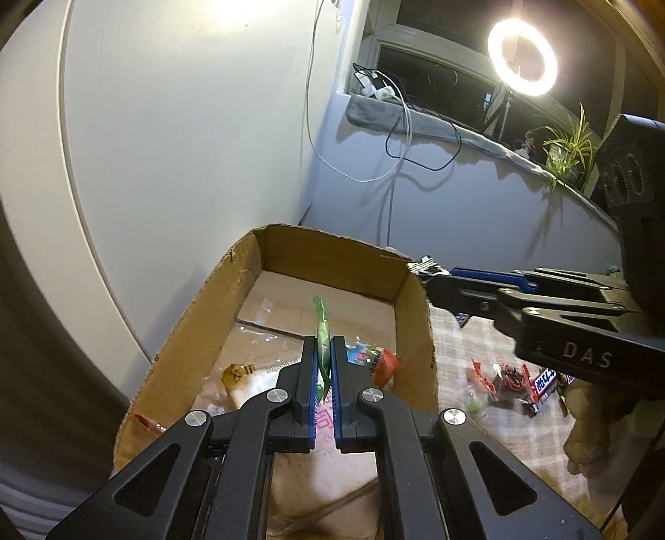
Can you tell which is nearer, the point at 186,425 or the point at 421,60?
the point at 186,425

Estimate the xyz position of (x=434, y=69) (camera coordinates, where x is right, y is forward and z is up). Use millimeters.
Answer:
(529, 987, 1032)

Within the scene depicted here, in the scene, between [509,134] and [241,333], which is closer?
[241,333]

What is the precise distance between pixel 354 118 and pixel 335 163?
13.7cm

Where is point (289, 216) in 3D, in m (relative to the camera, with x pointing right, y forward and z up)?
(-0.090, 0.540, 0.113)

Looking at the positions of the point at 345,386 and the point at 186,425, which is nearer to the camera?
the point at 186,425

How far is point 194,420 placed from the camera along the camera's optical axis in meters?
0.063

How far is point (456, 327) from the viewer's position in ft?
0.928

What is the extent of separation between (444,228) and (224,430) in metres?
0.748

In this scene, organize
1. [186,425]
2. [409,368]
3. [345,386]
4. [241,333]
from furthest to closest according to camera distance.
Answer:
[241,333], [409,368], [345,386], [186,425]

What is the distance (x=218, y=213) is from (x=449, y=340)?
0.281 metres

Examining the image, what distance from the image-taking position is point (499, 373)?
216 mm

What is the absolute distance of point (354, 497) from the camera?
13.0 cm

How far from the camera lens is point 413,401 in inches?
6.64

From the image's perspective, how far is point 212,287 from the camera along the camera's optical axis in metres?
0.190

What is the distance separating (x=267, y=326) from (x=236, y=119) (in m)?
0.200

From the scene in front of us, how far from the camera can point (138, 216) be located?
0.130 metres

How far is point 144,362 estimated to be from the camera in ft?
0.501

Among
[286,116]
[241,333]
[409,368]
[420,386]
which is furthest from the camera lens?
[286,116]

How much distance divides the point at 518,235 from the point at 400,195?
394mm

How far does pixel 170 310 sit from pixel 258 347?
0.085m

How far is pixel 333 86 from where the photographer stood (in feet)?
1.726

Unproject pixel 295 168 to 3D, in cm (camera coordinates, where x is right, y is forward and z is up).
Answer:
(-6.9, 46.8, 19.1)
